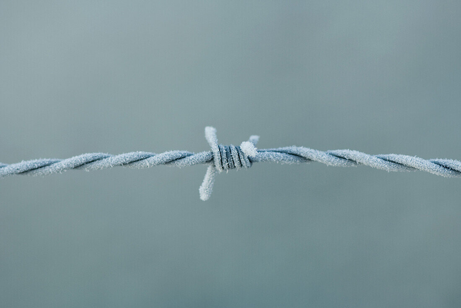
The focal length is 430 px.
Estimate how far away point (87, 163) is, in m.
0.173
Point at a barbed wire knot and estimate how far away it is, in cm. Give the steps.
Location: (225, 159)
Endpoints: (198, 191), (252, 135)
Size in pixels = √((252 − 198)² + (191 − 135)²) = 78 px
True size ≈ 3.1 cm
Depth = focal length × true size / size in pixels = 430 × 3.1 / 78 = 17.1 cm
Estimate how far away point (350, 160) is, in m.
0.179
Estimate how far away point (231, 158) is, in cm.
17.5
